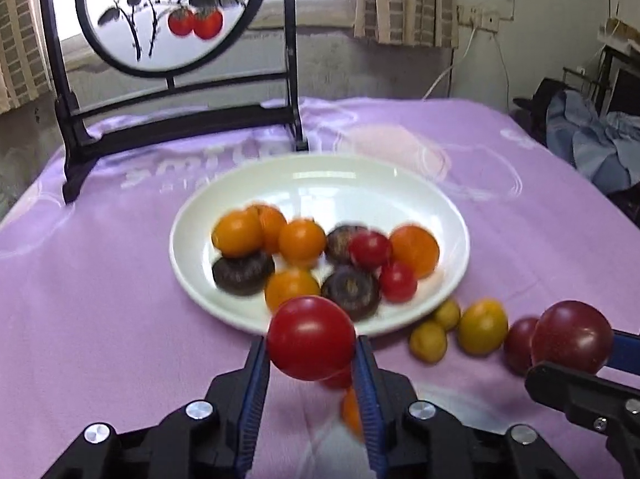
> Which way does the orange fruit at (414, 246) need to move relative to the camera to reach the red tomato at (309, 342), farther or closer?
closer
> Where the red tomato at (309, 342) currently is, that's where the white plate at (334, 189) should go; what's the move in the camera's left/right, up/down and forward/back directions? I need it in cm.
3 cm to the left, 10 cm down, 26 cm back
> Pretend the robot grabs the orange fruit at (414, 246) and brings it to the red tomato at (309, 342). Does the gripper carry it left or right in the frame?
left
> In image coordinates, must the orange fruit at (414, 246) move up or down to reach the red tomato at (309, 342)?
down
